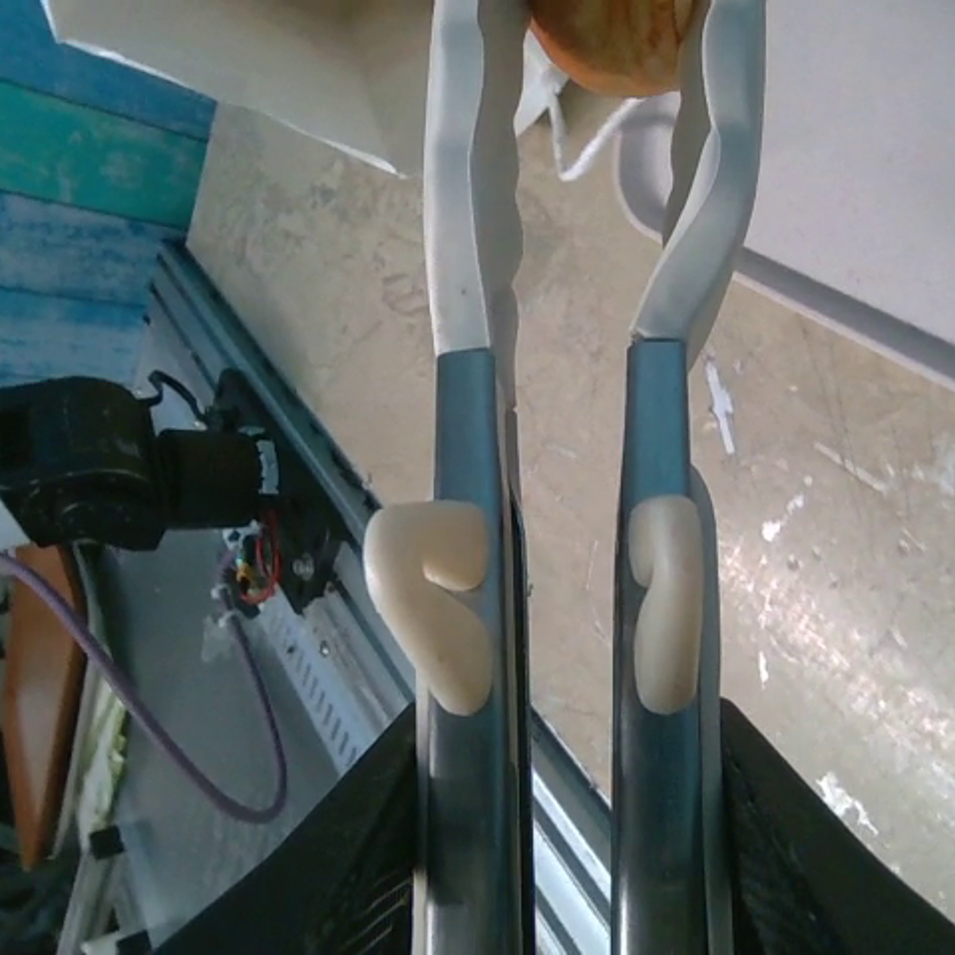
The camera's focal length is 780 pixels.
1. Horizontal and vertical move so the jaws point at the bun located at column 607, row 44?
0.006 m to the right and 0.076 m up
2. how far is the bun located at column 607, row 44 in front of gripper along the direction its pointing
0.073 m
